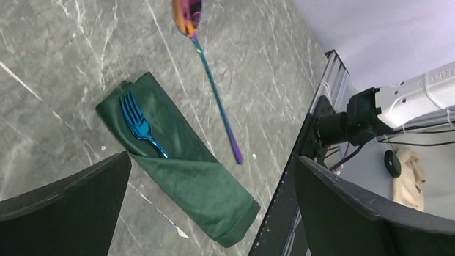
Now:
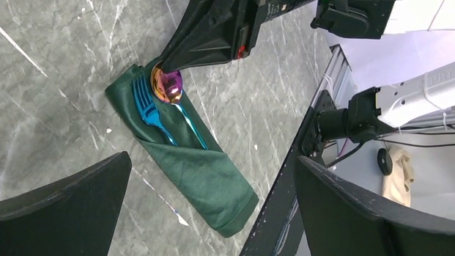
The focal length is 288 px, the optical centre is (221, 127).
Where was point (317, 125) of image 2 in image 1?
[316, 130]
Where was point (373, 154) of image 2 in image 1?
[380, 157]
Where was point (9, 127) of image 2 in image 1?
[5, 150]
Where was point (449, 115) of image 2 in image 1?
[453, 112]
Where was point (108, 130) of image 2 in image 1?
[103, 148]
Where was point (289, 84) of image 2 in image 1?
[284, 92]
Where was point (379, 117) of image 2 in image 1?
[379, 116]
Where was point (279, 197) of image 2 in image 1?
[282, 205]
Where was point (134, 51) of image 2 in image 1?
[125, 70]
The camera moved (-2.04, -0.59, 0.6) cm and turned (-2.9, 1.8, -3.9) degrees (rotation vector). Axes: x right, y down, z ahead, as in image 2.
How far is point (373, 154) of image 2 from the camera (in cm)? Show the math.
Match in image 1: (380, 157)
Lens distortion: small
Corrected for the turn = (380, 157) rotated by (2.9, -1.8, 3.9) degrees = (366, 152)
Disparity in x = 366 − 373 = -7 px, too small to triangulate
Estimated depth ≈ 86.0 cm
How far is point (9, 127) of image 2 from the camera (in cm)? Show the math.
Match in image 1: (5, 150)
Lens distortion: small
Corrected for the turn = (5, 150) rotated by (2.9, -1.8, 3.9) degrees = (-10, 120)
Disparity in x = -10 − 9 = -19 px
Pixels from centre = -10 − 221 = -231 px
Depth = (focal length × move right − pixels from centre × move ahead) / disparity = (288 × (-2.04) − (-231) × 0.6) / (-19) = (-587.52 − (-138.6)) / (-19) = -448.92 / (-19) = 23.6 cm
